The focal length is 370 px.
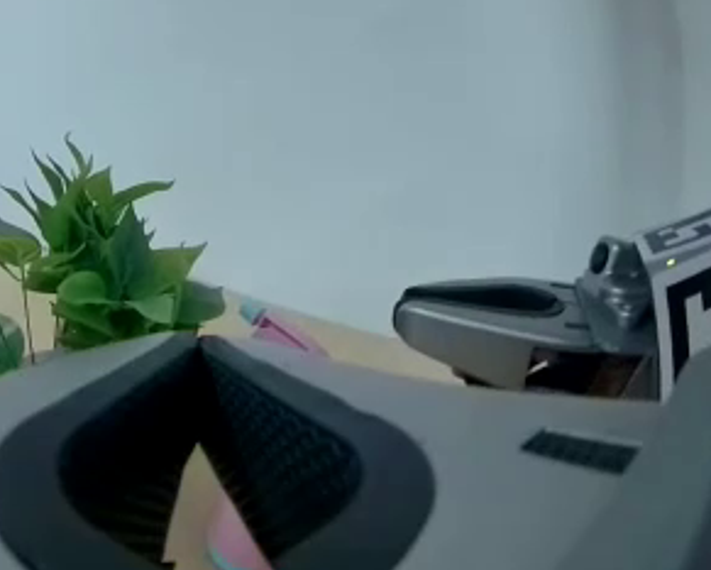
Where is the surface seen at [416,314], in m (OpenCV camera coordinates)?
(0.032, 0.016, 0.217)

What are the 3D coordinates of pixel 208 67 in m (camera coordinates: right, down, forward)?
(-0.329, -0.524, 0.745)

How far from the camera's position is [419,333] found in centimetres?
21.9

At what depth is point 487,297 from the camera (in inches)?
9.15

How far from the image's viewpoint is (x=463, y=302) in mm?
230

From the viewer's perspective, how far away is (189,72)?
0.756 m

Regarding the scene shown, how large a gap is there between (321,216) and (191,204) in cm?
32.8

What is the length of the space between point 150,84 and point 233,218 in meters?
0.462

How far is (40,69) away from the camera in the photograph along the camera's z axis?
0.835m

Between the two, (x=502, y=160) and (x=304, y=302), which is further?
(x=304, y=302)

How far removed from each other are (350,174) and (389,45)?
281 millimetres

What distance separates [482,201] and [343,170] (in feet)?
0.899

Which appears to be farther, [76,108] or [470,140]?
[76,108]

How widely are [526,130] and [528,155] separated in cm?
4.5

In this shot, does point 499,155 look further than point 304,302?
No

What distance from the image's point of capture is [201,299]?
0.987 ft

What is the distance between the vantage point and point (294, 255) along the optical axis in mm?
809

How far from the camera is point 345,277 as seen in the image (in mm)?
801

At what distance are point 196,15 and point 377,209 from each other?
0.677 meters

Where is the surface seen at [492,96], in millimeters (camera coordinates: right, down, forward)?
(282, -329, 680)

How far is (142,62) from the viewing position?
0.769 m
